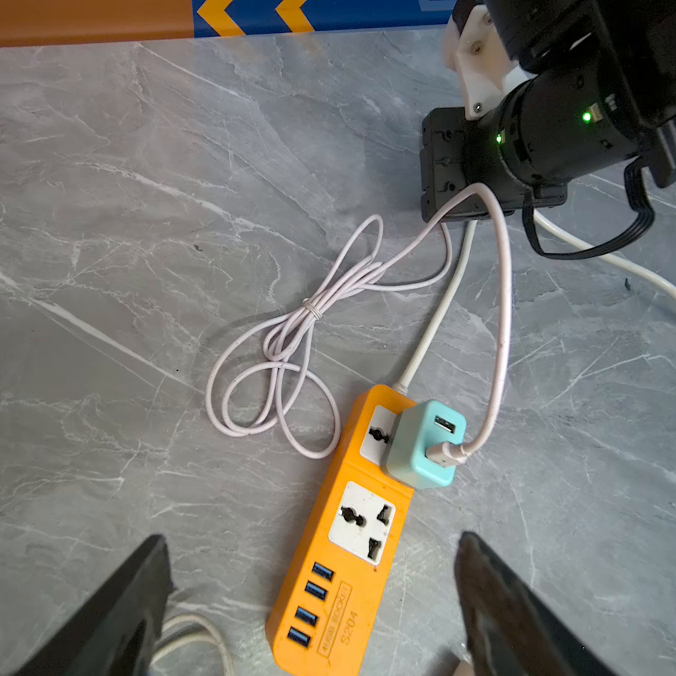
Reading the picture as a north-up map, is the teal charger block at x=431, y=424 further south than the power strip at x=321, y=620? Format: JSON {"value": "no"}
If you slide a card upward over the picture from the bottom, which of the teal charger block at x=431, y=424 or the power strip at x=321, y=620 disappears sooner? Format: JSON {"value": "the power strip"}
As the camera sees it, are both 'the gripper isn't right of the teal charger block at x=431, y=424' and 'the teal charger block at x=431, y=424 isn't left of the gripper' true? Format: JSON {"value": "yes"}
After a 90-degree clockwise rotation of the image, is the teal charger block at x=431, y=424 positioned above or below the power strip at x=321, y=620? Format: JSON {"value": "below"}
